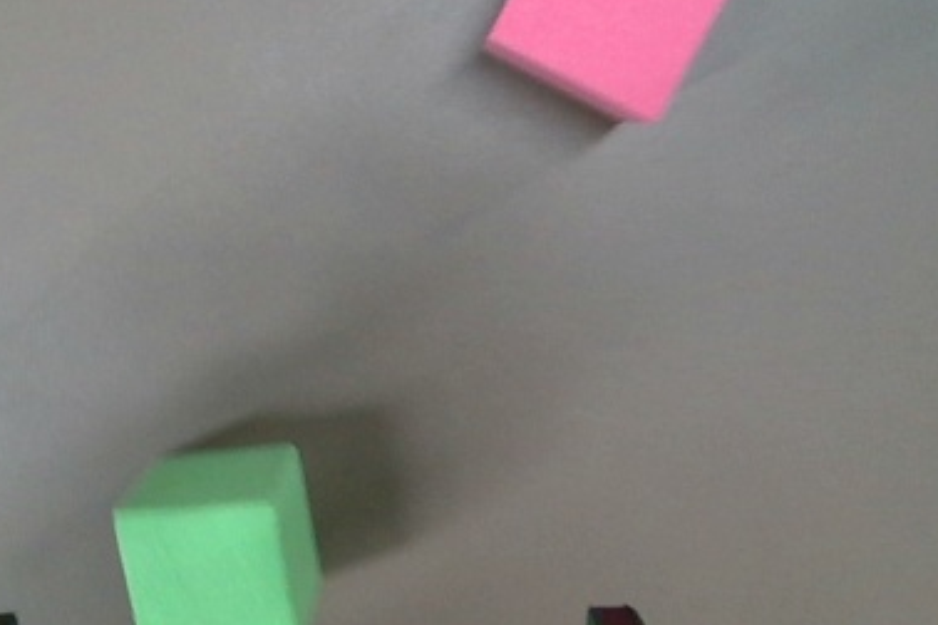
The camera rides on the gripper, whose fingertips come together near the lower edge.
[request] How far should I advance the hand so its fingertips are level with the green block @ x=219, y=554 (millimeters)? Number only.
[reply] 170
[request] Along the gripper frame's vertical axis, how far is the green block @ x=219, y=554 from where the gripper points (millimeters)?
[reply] 60 down
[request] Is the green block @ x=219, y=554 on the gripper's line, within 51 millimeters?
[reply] no
